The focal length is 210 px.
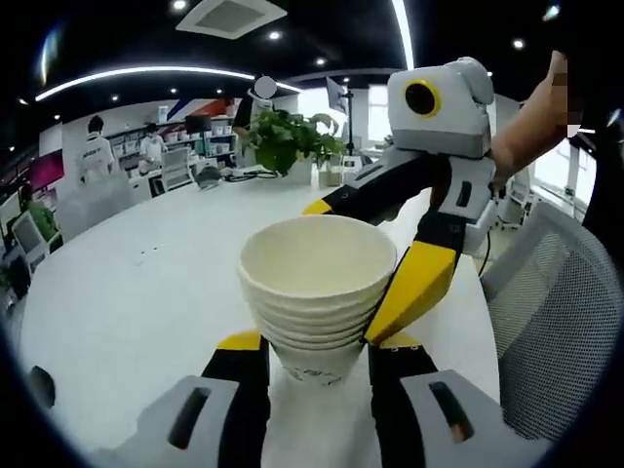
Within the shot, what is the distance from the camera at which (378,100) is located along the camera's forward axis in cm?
439.7

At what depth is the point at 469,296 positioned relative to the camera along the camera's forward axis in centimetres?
22.7

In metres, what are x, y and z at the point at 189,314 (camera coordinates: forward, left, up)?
(0.210, 0.160, -0.102)

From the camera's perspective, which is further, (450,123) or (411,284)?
(450,123)

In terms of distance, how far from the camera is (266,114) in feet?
2.345

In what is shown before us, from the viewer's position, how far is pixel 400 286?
2.98 inches

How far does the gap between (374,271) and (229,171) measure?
1100 mm

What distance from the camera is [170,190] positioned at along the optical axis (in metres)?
2.220

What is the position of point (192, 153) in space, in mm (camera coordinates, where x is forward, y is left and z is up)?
(3249, 2398, 1550)

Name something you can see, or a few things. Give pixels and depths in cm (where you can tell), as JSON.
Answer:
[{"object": "mesh chair", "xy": [561, 322]}, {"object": "potted plant", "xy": [288, 141], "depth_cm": 64.0}]

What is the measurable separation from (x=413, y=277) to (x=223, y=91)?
20.897 ft

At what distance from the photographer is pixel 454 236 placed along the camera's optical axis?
0.078 m

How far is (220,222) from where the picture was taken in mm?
468

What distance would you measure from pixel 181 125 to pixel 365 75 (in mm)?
4771

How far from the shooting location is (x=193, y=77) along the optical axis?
3.104m

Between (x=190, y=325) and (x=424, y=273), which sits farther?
(x=190, y=325)

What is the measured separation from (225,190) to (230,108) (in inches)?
230.18
